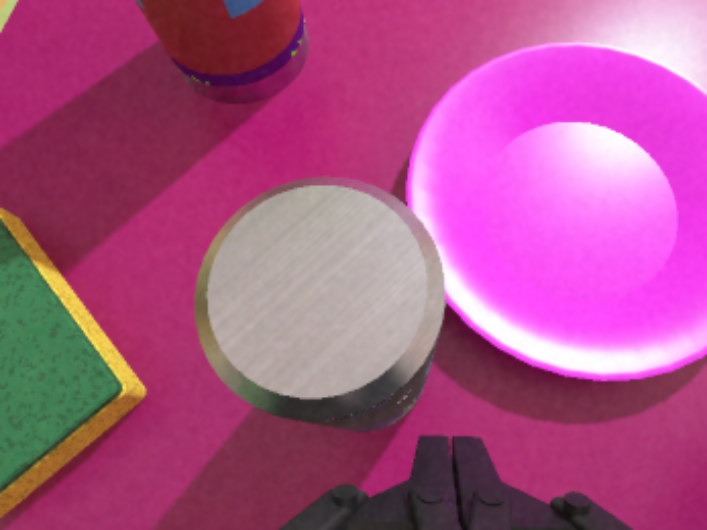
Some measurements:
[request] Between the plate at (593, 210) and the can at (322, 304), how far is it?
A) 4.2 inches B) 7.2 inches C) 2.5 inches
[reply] B
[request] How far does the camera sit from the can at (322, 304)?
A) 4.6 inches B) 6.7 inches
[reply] A
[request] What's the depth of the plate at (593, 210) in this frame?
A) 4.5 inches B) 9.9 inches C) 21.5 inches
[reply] B
